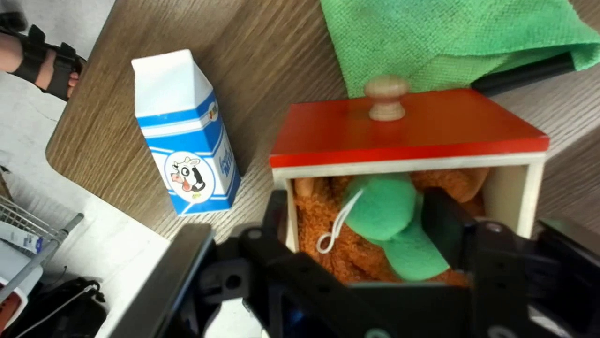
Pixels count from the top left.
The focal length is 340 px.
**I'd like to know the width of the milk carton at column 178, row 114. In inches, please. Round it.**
Just about 2 in.

